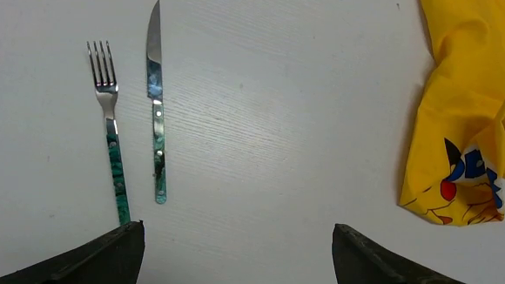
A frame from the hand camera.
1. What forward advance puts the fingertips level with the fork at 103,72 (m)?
0.263m
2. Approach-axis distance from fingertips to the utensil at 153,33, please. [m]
0.310m
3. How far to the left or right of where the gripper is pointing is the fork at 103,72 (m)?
0.160m to the left
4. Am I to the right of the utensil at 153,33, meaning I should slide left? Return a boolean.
true
